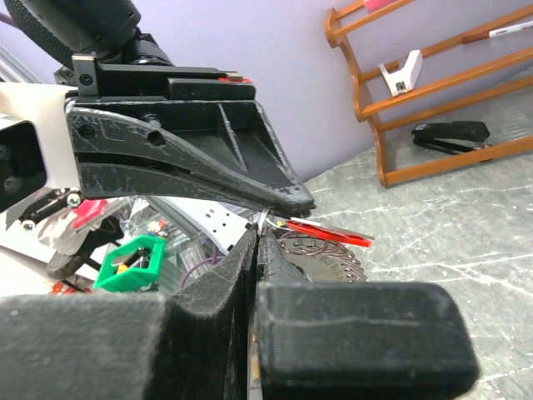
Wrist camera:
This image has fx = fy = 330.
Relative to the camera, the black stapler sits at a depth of 63.5 centimeters.
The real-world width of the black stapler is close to 5.9 centimeters.
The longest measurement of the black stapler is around 14.8 centimeters.
